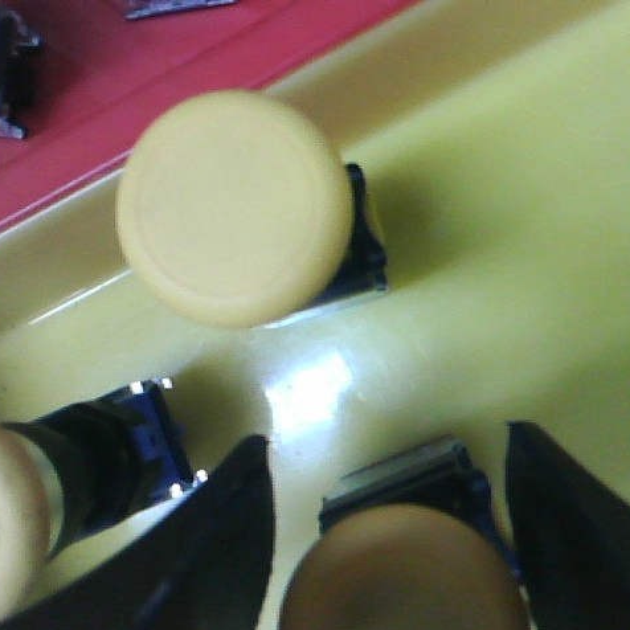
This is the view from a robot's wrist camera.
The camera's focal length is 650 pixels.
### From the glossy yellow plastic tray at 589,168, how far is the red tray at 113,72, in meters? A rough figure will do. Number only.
0.14

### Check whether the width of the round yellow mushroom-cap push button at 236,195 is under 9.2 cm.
Yes

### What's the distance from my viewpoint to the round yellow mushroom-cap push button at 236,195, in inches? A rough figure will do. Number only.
4

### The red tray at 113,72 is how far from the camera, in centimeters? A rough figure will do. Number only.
19

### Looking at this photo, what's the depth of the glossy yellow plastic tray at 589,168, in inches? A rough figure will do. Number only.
7

